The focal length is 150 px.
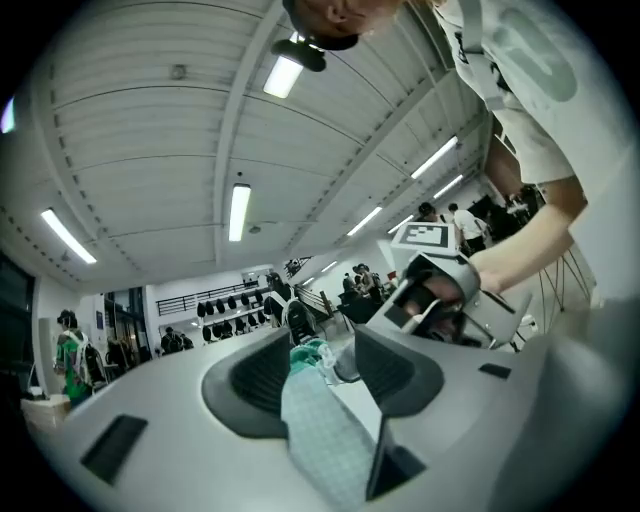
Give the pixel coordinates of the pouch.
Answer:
(325, 430)

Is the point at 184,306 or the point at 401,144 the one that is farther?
the point at 184,306

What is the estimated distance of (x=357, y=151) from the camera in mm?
2068

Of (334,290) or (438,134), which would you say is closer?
(438,134)

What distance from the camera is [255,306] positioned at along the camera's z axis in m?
2.893

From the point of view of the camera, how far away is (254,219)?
2.594 m

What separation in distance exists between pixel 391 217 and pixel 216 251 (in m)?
5.553

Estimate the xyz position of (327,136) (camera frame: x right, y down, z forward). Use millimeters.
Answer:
(75, -1541, 1665)

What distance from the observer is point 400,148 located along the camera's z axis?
2241mm

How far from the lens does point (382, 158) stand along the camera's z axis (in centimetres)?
235.6

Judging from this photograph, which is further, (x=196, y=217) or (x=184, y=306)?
(x=184, y=306)

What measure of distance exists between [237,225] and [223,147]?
110.2 cm

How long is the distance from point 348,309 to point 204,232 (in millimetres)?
2646

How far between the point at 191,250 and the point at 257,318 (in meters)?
1.891

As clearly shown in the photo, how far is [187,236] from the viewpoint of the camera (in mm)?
2091

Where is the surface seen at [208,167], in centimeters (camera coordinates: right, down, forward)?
(-130.7, -101.2, 135.7)

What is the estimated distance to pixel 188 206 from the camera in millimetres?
1641

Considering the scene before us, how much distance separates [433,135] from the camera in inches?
81.34
